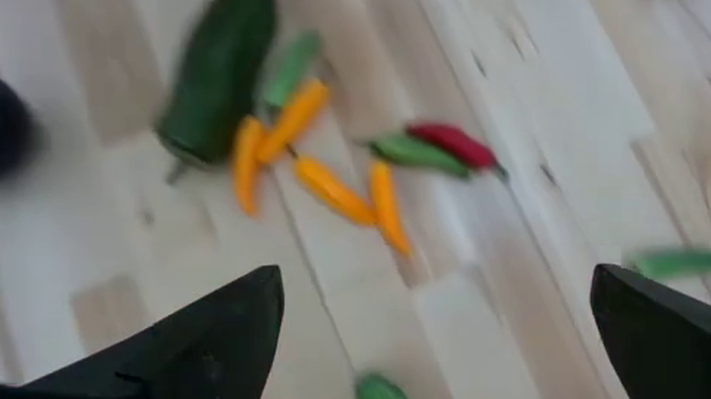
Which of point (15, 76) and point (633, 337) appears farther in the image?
point (15, 76)

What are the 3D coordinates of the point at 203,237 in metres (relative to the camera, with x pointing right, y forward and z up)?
(-0.085, 0.275, -0.022)

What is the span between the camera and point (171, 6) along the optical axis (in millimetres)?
303

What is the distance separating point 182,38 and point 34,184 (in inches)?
4.79

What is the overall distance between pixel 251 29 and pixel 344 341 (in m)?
0.181

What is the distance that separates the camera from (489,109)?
275 millimetres

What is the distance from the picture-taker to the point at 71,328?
0.272m

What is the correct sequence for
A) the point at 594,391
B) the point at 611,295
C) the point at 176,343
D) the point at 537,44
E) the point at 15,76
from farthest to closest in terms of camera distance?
the point at 15,76 → the point at 537,44 → the point at 594,391 → the point at 611,295 → the point at 176,343

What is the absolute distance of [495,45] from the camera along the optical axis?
28.2 cm

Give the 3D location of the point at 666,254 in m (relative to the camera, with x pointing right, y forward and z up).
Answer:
(0.176, 0.251, -0.031)

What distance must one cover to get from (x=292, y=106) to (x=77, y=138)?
0.131m

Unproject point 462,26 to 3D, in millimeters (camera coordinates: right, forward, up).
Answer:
(66, 286, 106)

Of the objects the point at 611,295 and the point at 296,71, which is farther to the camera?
the point at 296,71

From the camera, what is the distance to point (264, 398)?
257 millimetres

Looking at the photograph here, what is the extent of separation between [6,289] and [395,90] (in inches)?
9.78

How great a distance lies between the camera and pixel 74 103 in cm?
29.6

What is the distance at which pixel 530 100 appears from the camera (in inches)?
10.78

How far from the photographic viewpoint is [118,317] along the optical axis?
0.889 feet

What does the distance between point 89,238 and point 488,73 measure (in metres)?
0.251

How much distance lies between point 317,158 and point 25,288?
0.179 meters

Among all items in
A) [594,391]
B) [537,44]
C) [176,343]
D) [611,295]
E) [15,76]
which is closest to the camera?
[176,343]

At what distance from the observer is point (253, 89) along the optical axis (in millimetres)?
277

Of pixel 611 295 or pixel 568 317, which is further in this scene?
pixel 568 317
